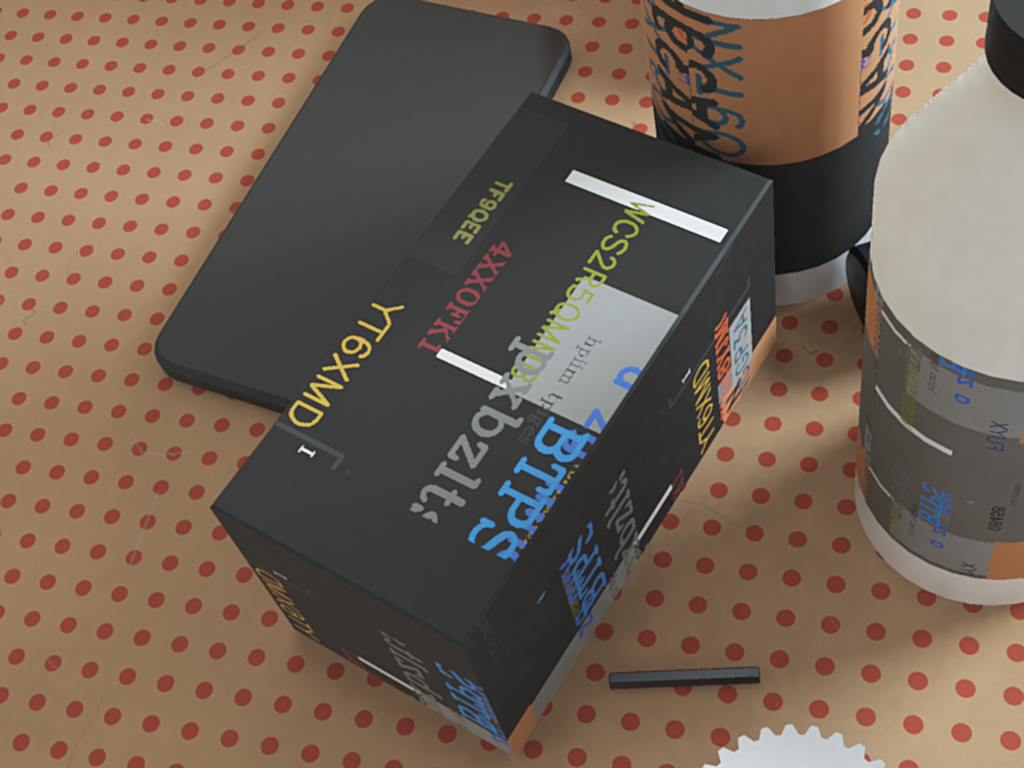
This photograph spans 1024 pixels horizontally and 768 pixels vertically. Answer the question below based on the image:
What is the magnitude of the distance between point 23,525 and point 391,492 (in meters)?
0.148

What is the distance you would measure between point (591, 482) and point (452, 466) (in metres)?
0.032

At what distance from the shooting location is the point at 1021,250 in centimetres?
27.0

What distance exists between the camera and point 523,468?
33.6 cm

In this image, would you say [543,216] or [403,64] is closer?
[543,216]

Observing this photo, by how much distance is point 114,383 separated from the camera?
0.455 m

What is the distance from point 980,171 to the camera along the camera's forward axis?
269 millimetres

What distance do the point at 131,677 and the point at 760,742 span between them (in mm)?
167

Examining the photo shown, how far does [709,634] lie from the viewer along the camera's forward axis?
38.4cm

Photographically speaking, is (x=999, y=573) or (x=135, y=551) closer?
(x=999, y=573)

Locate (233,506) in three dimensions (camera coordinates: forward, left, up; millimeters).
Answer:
(342, 62, -27)

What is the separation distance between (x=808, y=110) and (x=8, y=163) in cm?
28.1

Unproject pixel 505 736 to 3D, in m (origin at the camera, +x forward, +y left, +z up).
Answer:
(0.362, 0.002, -0.084)

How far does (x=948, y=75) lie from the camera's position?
0.468 meters

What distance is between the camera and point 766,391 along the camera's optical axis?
1.374ft

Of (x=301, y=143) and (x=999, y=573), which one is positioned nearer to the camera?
(x=999, y=573)

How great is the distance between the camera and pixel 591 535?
0.357 m
